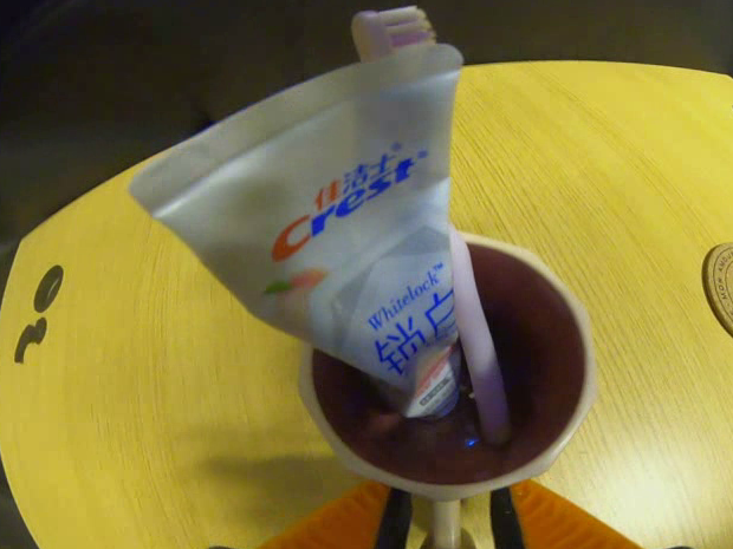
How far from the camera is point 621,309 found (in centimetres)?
17.5

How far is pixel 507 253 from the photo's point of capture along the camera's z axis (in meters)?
0.097

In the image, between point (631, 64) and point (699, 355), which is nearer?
point (699, 355)

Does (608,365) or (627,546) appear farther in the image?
(608,365)

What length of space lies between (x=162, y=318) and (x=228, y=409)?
0.293ft

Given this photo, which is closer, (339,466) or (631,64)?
(339,466)

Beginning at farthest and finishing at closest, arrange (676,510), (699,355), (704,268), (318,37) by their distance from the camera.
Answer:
1. (318,37)
2. (704,268)
3. (699,355)
4. (676,510)

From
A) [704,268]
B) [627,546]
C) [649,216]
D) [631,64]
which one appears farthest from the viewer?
[631,64]

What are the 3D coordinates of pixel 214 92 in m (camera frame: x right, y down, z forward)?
(-0.148, -0.187, 0.290)

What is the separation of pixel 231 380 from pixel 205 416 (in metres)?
0.029

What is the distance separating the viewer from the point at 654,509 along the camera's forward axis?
0.110 meters

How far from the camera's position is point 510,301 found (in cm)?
10.9

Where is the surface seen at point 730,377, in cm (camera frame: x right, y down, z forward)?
(20.6, 6.4, 13.5)

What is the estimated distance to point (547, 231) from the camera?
212mm

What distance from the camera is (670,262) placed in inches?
7.25

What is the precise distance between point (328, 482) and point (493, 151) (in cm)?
26.6

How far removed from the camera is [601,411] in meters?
0.148

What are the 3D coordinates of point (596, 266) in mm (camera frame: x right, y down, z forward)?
(134, -8, 193)

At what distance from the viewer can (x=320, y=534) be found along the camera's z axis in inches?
3.31

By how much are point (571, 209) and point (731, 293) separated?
0.432ft

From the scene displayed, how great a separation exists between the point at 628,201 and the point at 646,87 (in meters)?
0.246

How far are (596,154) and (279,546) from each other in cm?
32.8

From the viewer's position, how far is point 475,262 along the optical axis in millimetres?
104
